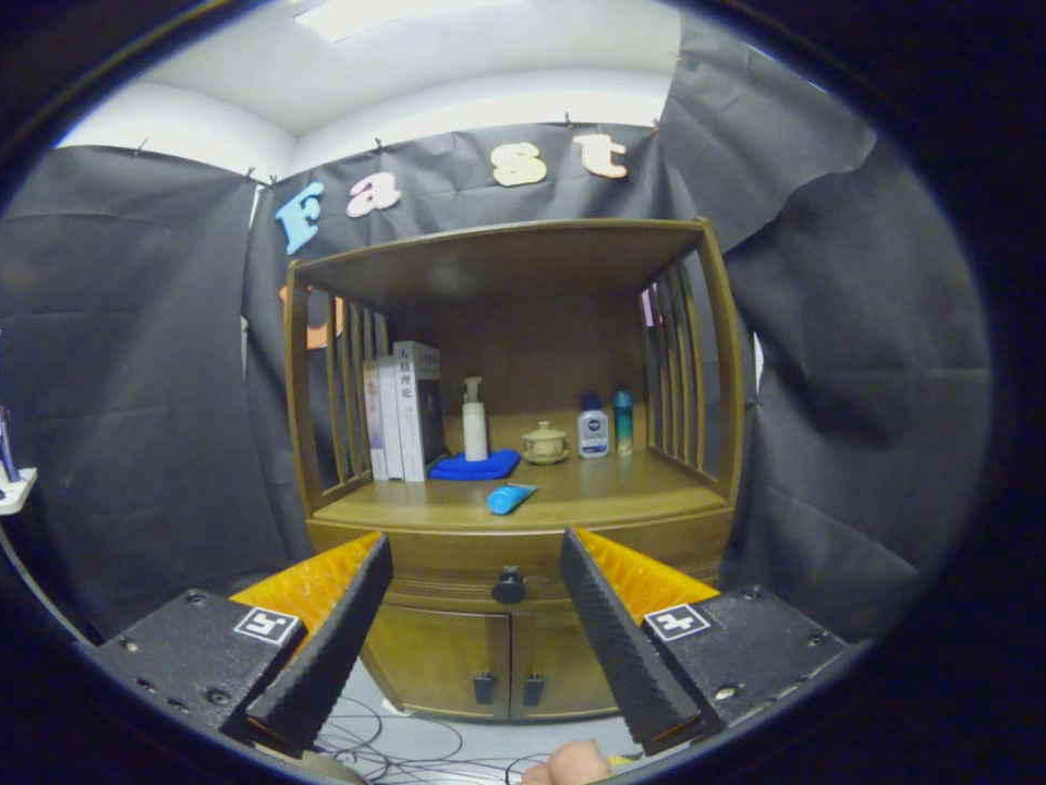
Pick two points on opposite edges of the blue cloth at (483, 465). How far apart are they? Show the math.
True size ≈ 15.4 cm
Edges: (429, 471), (518, 462)
Size in the image = √((518 - 429)² + (471 - 462)²) = 89 px
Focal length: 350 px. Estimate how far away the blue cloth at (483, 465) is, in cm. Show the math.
Distance from the camera = focal length · true size / size in the image = 350 · 15.4 / 89 = 60.6 cm
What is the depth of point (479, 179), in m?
0.991
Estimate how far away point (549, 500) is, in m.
0.434
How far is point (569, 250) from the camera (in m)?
0.418
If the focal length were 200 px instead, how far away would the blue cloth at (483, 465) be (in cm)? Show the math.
Distance from the camera = focal length · true size / size in the image = 200 · 15.4 / 89 = 34.6 cm
